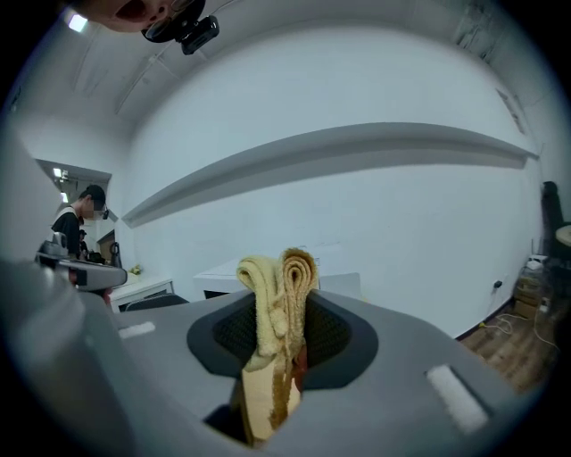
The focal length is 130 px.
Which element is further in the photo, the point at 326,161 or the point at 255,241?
the point at 255,241

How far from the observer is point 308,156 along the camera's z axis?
26.23 inches

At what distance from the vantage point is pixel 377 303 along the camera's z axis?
0.568 metres

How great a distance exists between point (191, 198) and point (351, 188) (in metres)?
1.067

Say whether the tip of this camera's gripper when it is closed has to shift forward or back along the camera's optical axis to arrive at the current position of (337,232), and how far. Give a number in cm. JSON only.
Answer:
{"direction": "forward", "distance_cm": 52.3}

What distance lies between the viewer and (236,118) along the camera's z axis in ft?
1.950

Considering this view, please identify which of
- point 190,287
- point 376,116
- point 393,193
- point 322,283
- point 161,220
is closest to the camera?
point 322,283

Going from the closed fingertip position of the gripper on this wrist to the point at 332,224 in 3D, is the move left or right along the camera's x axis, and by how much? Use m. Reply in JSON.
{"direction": "right", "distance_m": 0.232}

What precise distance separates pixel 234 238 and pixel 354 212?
0.678 m

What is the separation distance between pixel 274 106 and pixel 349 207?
2.046ft

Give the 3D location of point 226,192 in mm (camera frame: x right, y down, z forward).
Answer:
(-377, -205, 795)

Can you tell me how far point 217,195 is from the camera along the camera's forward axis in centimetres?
81.3

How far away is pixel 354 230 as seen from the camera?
1.998 feet

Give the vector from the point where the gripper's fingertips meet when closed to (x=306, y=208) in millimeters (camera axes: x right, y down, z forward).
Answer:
(109, -136, 563)

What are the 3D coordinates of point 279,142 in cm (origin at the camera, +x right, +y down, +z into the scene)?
(-2.9, -37.9, 56.2)

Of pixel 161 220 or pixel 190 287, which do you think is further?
pixel 161 220

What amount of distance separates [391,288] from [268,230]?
723 mm

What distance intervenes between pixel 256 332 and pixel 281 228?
0.624m

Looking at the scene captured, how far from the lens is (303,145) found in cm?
60.7

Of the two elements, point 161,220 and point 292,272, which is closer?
point 292,272

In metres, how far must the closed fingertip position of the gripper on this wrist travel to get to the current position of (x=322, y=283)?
0.167

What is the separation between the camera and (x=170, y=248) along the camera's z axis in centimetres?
95.3

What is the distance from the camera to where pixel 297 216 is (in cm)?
68.1

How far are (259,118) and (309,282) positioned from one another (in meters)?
0.753

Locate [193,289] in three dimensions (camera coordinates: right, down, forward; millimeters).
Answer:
(-733, 511, 882)

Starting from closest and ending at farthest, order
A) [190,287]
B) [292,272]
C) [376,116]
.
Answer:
[292,272] → [376,116] → [190,287]

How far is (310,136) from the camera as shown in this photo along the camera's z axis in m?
0.536
